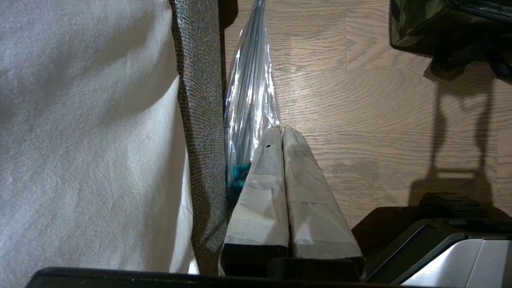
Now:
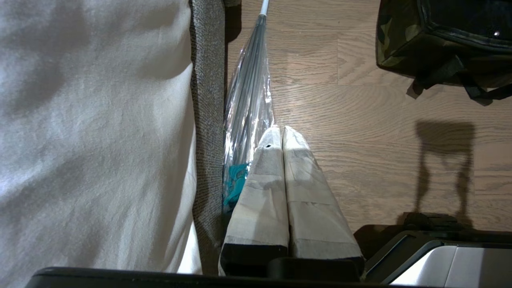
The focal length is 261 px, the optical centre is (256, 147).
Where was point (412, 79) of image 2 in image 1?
[430, 59]
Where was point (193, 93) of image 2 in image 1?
[183, 107]
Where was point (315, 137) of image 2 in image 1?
[324, 129]
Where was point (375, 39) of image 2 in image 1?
[389, 15]
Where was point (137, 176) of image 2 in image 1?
[108, 258]
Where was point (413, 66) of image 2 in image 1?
[432, 45]
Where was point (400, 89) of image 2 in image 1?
[416, 71]
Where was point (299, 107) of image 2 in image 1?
[305, 97]
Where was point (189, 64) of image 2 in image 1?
[175, 77]
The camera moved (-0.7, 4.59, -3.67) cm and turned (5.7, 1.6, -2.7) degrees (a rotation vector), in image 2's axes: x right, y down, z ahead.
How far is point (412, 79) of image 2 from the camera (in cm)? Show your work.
In image 1: (430, 59)
Lens distortion: small
With the camera's turn undone = (430, 59) rotated by (-5.7, -1.6, 2.7) degrees = (418, 96)
Disparity in y = 96 - 79 = 17 px
Pixels from centre = 96 - 147 = -51 px
Depth = (focal length * move down - pixels from centre * move ahead) / disparity = (261 * 4.59 - (-51) * (-3.67)) / 17 = (1197.99 - 187.17) / 17 = 1010.82 / 17 = 59.5 cm
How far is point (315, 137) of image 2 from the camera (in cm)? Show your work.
In image 1: (324, 129)
Lens distortion: small
With the camera's turn undone = (324, 129) rotated by (-5.7, -1.6, 2.7) degrees = (316, 158)
Disparity in y = 158 - 137 = 21 px
Pixels from centre = 158 - 147 = 11 px
Depth = (focal length * move down - pixels from centre * move ahead) / disparity = (261 * 4.59 - 11 * (-3.67)) / 21 = (1197.99 - (-40.37)) / 21 = 1238.36 / 21 = 59.0 cm
